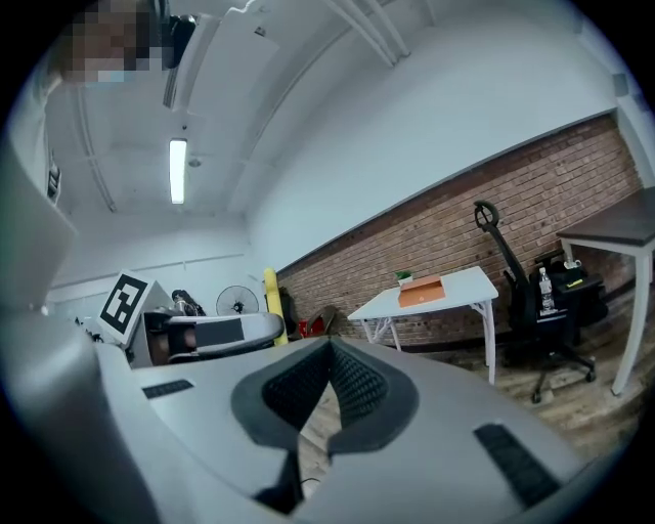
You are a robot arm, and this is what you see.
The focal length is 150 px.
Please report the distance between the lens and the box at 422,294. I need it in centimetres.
70.7 cm
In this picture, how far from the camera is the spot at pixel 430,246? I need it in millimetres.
1203 mm
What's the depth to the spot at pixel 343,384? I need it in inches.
3.2 in
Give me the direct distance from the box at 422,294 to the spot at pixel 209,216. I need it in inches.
159.9 in
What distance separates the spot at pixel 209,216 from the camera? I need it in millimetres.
2923 mm
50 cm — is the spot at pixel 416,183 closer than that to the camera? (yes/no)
no
